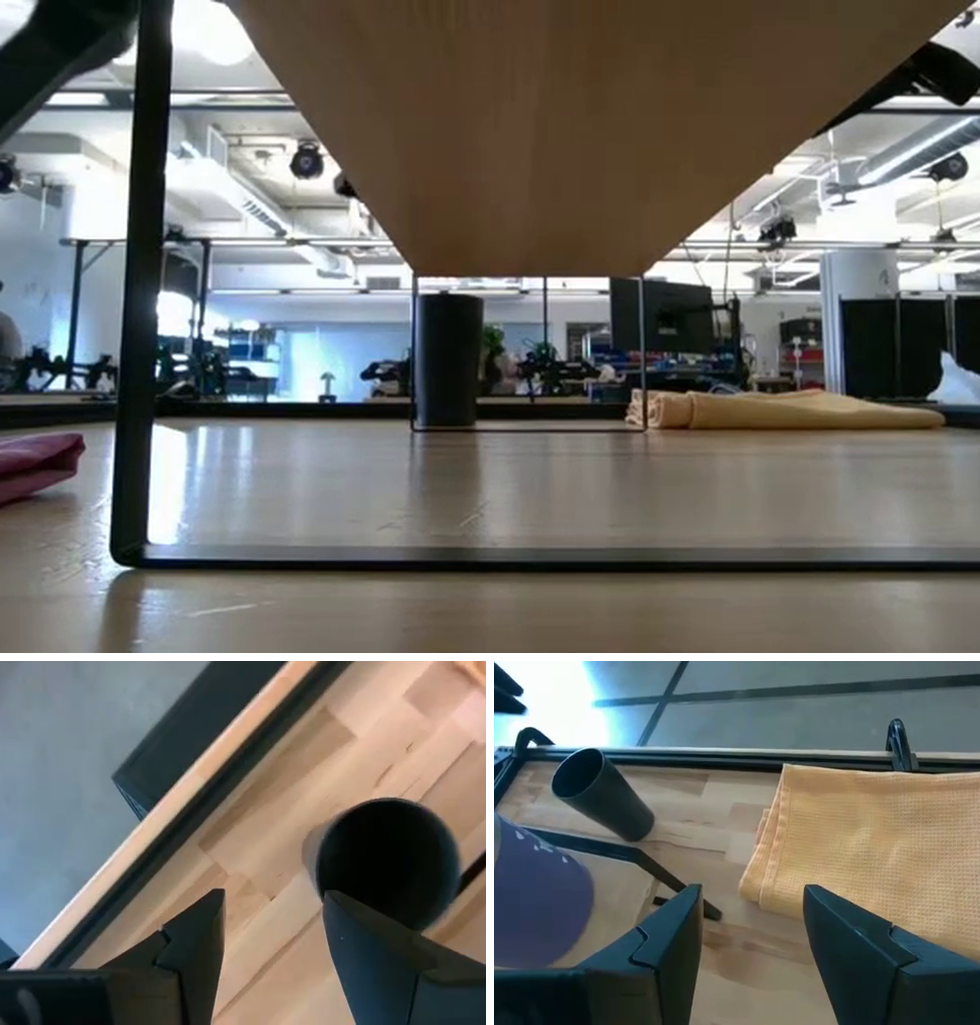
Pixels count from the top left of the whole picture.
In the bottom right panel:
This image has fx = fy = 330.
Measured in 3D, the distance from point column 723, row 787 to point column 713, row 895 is 0.165 m.
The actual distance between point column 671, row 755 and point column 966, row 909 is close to 0.448 m.
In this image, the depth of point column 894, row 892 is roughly 0.331 m.
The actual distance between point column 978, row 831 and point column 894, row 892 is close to 0.101 m.
